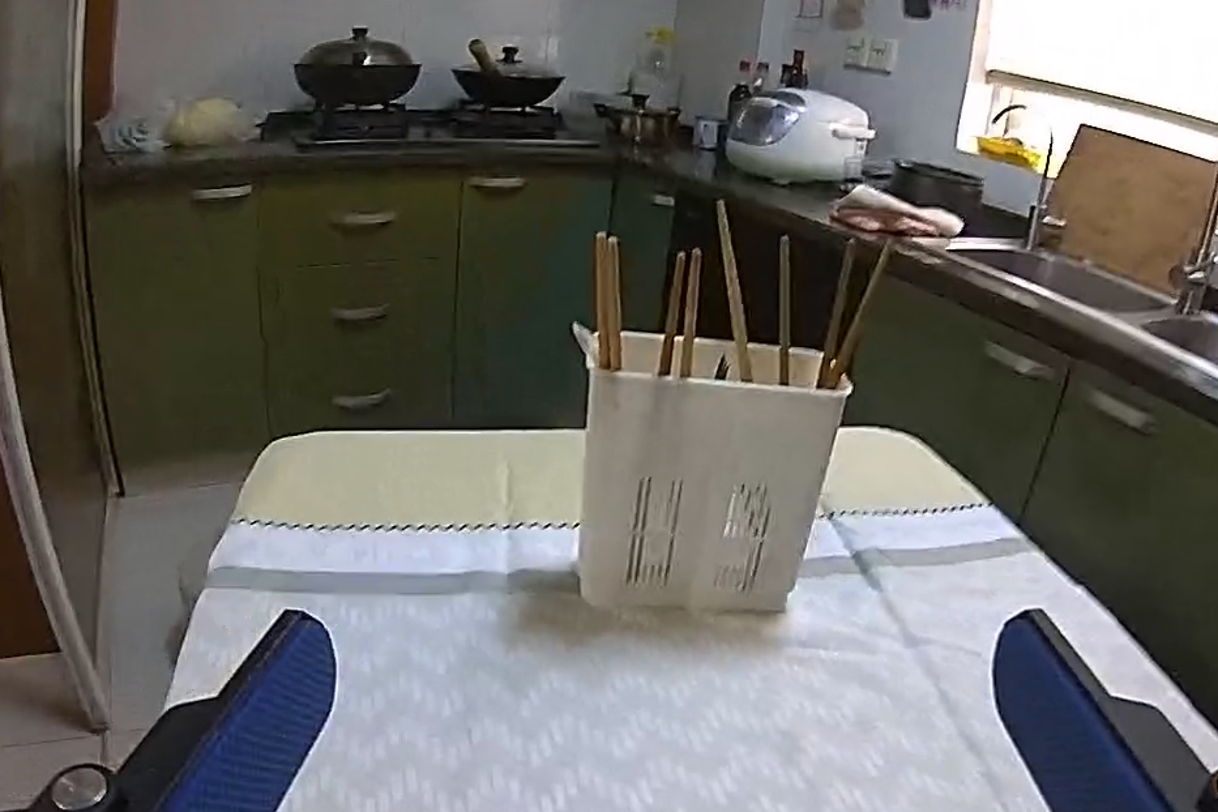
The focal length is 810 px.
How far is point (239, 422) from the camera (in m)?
1.717
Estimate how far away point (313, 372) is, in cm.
176.4
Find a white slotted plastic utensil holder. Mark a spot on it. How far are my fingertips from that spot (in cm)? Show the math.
Where the fingertips would meet: pixel (659, 608), depth ≈ 13.1 cm
White slotted plastic utensil holder: pixel (709, 490), depth ≈ 44.9 cm
Forward = object depth - fingertip depth = 44.9 - 13.1 = 31.8 cm
Right of the fingertips ≈ 2.7 cm
Down from the fingertips ≈ 1.7 cm
Total distance = sqrt(forward^2 + right^2 + down^2) = sqrt(31.8^2 + 2.7^2 + 1.7^2) = 32.0 cm
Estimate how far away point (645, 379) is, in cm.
41.6
